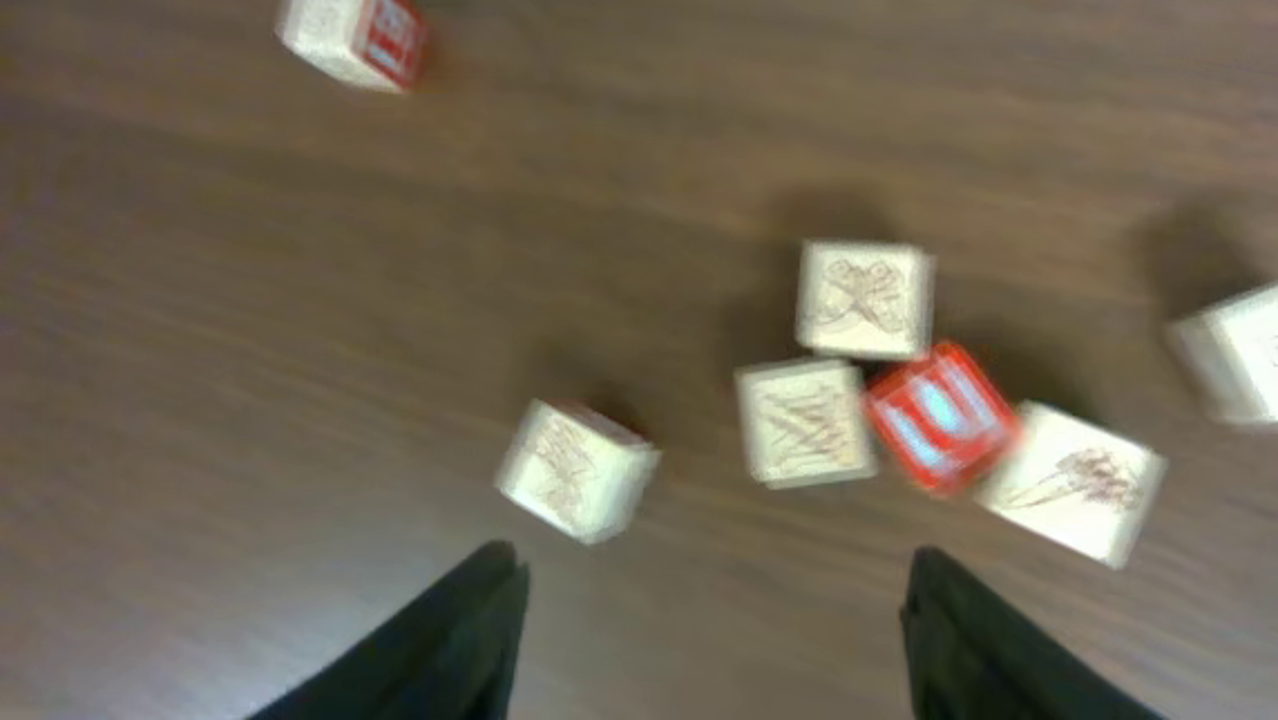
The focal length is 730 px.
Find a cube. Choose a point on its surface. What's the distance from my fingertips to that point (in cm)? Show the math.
Where the fingertips would meet: at (707, 582), depth ≈ 9.5 cm
Cube: at (865, 282), depth ≈ 20.3 cm
Ahead = object depth − fingertip depth = 20.3 − 9.5 = 10.8 cm
Right of the fingertips ≈ 4.4 cm
Down from the fingertips ≈ -4.4 cm
Distance = √(ahead² + right² + down²) = √(10.8² + 4.4² + (-4.4)²) = 12.5 cm
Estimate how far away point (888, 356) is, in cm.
20.2
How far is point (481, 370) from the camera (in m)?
0.26
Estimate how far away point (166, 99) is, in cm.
31.4
